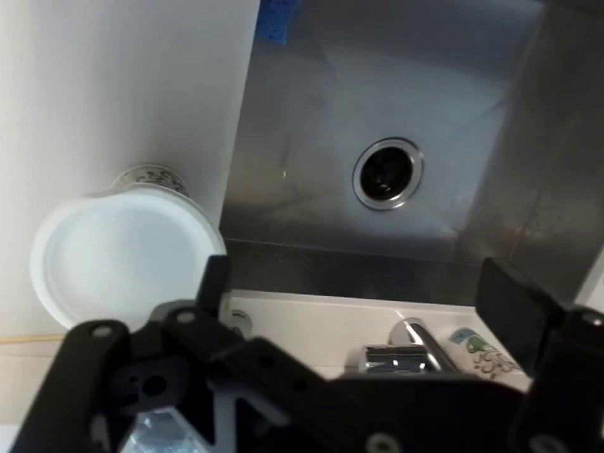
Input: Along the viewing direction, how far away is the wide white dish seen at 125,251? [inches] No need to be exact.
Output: 14 in
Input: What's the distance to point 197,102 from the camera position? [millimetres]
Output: 442 mm
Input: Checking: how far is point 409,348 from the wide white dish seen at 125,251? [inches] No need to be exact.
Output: 16 in
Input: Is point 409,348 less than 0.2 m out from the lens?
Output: no
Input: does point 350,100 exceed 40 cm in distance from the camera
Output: yes
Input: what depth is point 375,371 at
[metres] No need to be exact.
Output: 0.55 m
